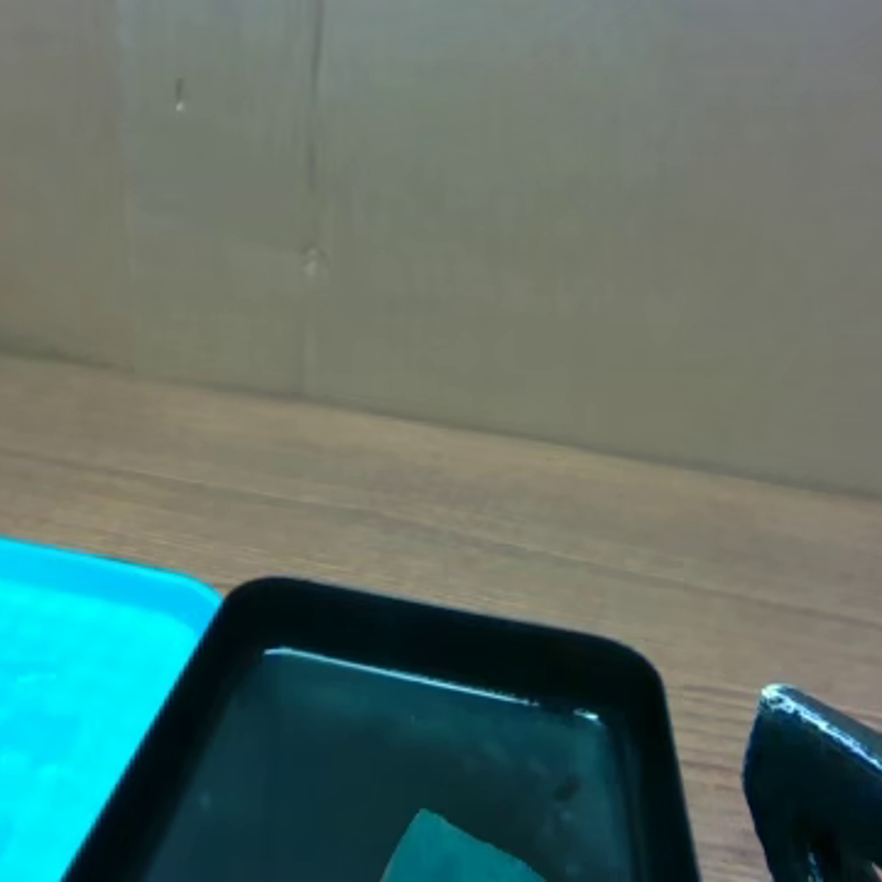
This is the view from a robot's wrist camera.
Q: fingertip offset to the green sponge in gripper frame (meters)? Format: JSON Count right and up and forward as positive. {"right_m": 0.024, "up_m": -0.172, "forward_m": 0.121}
